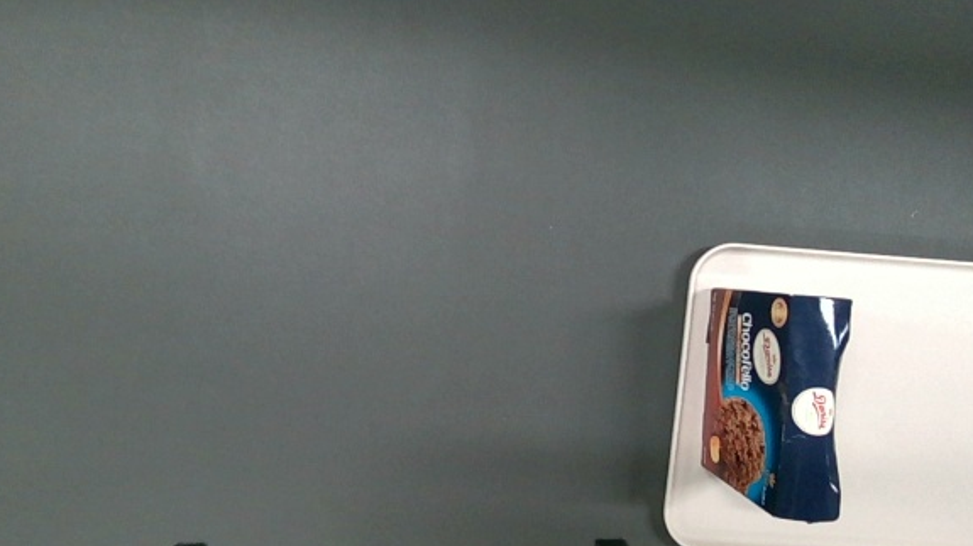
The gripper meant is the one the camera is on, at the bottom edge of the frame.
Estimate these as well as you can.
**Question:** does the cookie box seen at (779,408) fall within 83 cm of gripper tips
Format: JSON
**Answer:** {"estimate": true}

